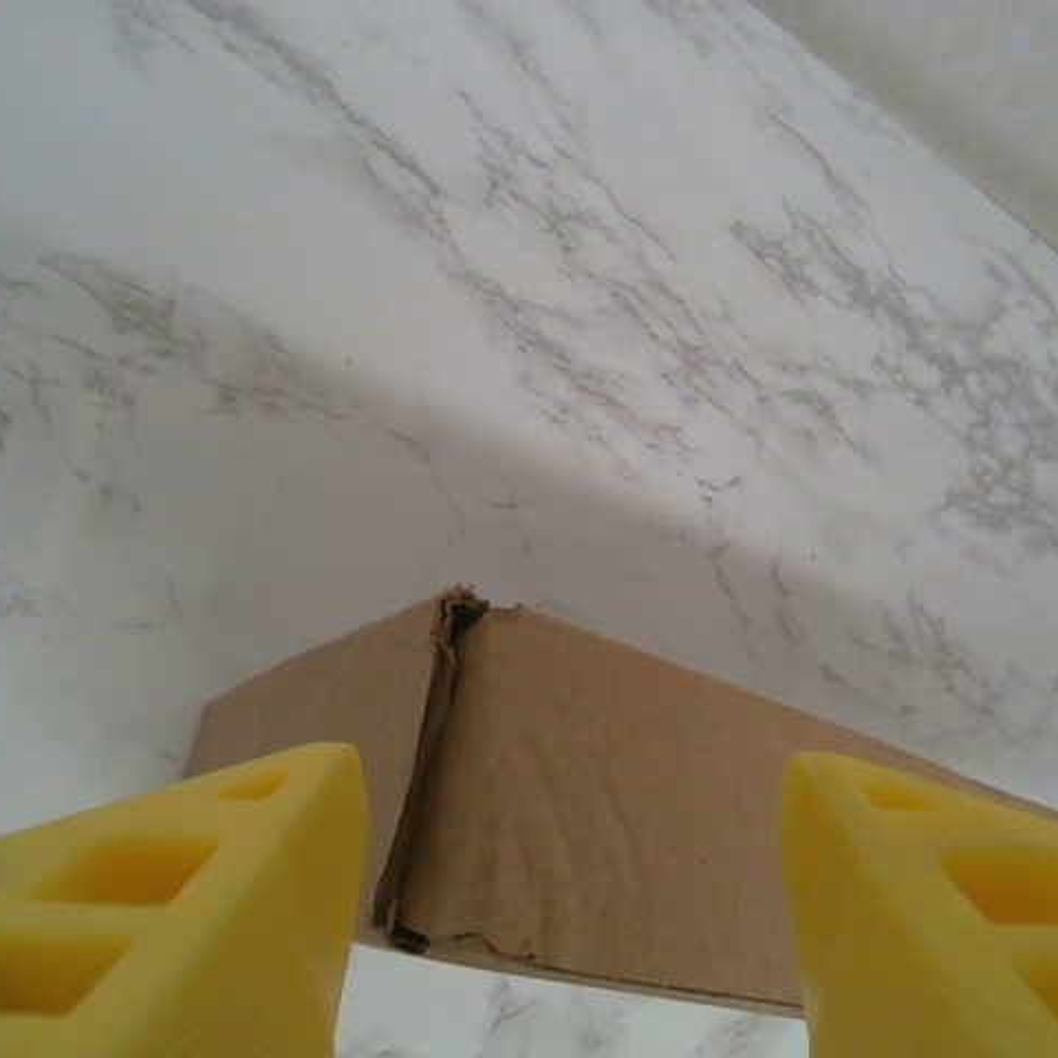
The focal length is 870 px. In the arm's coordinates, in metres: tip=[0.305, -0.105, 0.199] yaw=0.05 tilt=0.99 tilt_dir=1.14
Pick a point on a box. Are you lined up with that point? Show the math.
Box: at (578, 792)
Where the gripper would land if lowered straight down: (436, 795)
Gap right in the picture ~ 0.023 m
Gap up in the picture ~ 0.001 m
Picture right, in the arm's axes = (cos(yaw), sin(yaw)) = (cos(0.05), sin(0.05)) = (0.999, 0.050)
Picture up, in the arm's axes = (-sin(yaw), cos(yaw)) = (-0.050, 0.999)
Move = gap right * picture right + gap up * picture up = 0.023 * (0.999, 0.050) + 0.001 * (-0.050, 0.999) = (0.023, 0.002) m
New position = tip + move = (0.305, -0.105) + (0.023, 0.002) = (0.328, -0.103) m
Distance to move = sqrt(0.023**2 + 0.002**2) = 0.023 m
Lined up (within 0.02 m)? 0.023 >= 0.02, so no
